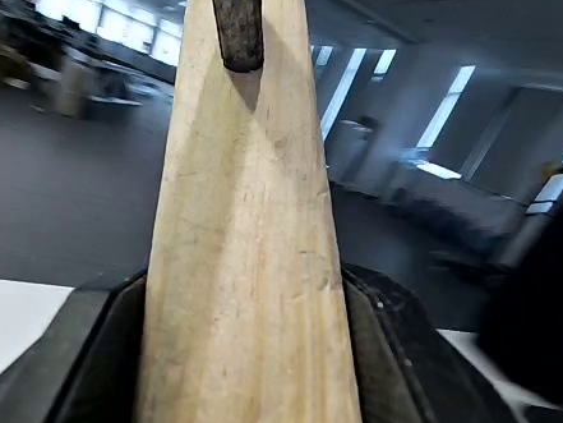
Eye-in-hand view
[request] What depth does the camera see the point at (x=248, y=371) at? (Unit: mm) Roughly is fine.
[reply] The image puts the point at (x=248, y=371) at a depth of 65 mm.
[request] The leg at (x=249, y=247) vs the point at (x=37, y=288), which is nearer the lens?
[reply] Of the leg at (x=249, y=247) and the point at (x=37, y=288), the lower depth value goes to the leg at (x=249, y=247).
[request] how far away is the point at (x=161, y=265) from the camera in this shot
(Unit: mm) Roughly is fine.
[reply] The point at (x=161, y=265) has a depth from the camera of 77 mm.
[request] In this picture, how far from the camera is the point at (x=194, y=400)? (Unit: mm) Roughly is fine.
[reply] Relative to the camera, the point at (x=194, y=400) sits at a depth of 63 mm.
